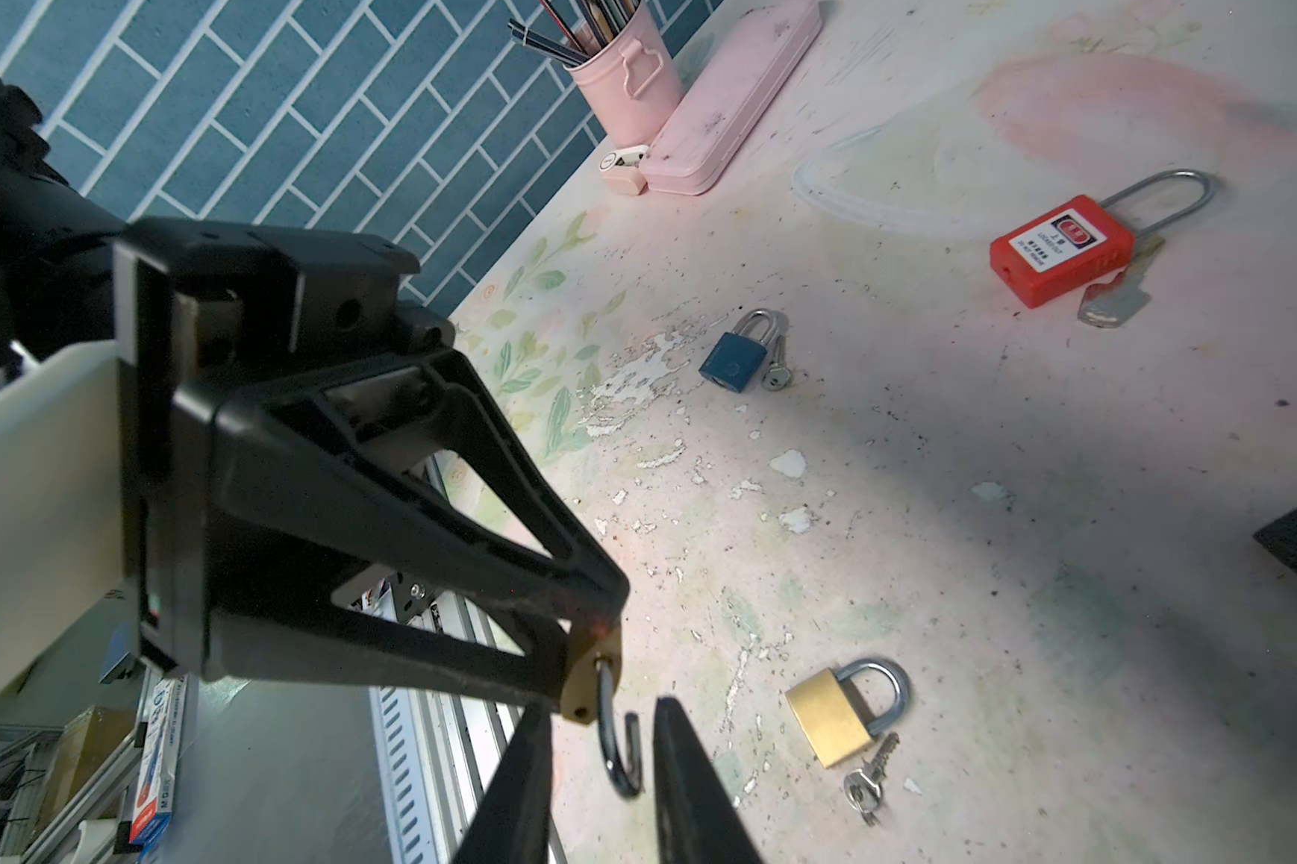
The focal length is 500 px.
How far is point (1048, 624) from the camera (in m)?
0.223
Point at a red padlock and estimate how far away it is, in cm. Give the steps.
Location: (1076, 243)
Endpoints: (1089, 197), (1123, 265)
Size in pixels = √((1123 - 1089)² + (265 - 197)²) = 76 px
Actual size ≈ 3.9 cm
Distance = focal length · actual size / size in pixels = 500 · 3.9 / 76 = 25.7 cm
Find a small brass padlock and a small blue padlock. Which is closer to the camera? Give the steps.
Small brass padlock: at (837, 735), depth ≈ 24.2 cm
Small blue padlock: at (738, 358), depth ≈ 36.3 cm
Comparison: 24.2 < 36.3
Closer to the camera: small brass padlock
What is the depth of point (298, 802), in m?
0.447
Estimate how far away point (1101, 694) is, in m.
0.206
